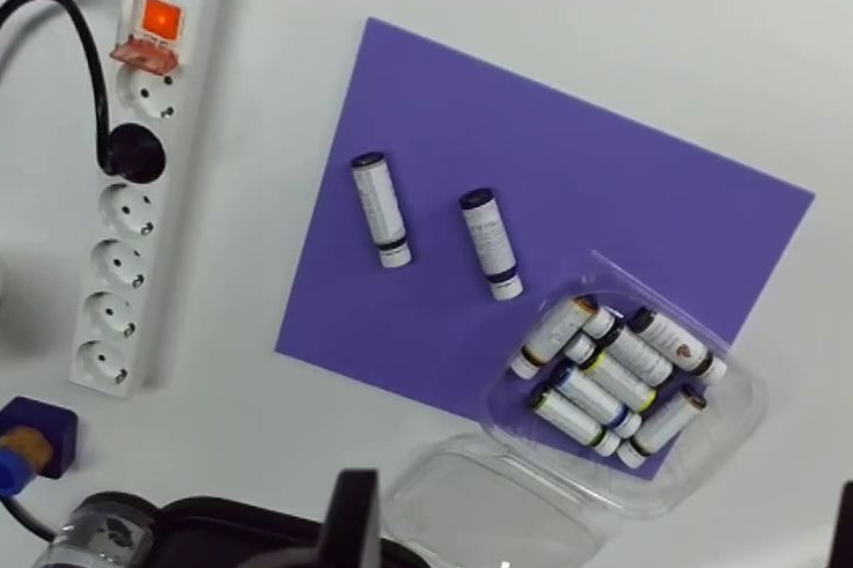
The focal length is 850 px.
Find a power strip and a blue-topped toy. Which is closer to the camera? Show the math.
Power strip: at (156, 96), depth ≈ 55.2 cm
Blue-topped toy: at (34, 449), depth ≈ 67.8 cm
Compare the depths: 55.2 < 67.8
Closer: power strip
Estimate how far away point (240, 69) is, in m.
0.570
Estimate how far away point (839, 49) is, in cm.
54.2
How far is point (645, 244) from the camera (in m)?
0.613
